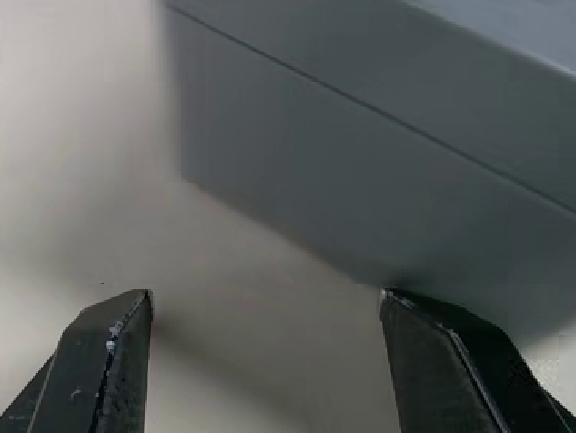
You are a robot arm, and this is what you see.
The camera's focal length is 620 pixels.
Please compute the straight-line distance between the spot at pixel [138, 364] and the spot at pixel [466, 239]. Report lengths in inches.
1.8 in.
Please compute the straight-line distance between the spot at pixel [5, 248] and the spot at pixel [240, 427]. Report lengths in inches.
2.0 in.
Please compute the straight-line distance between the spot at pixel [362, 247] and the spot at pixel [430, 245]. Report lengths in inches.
0.5 in.
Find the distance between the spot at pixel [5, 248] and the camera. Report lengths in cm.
10.3 cm.
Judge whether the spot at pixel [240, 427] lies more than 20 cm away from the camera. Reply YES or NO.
NO.
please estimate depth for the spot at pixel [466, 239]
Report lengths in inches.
3.2 in.
